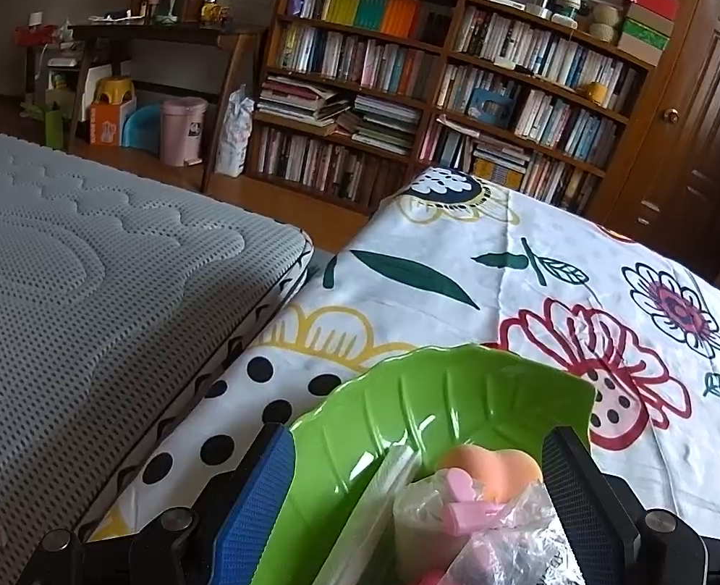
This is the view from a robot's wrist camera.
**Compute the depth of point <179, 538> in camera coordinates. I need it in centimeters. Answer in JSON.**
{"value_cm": 7.0}

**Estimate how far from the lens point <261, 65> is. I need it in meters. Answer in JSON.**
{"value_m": 1.845}

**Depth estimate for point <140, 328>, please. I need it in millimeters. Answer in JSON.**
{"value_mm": 686}

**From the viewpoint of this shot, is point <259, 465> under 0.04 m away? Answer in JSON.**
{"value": false}

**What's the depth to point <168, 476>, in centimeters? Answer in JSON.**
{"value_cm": 19.2}

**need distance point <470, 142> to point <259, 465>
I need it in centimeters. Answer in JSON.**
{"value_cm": 186.9}

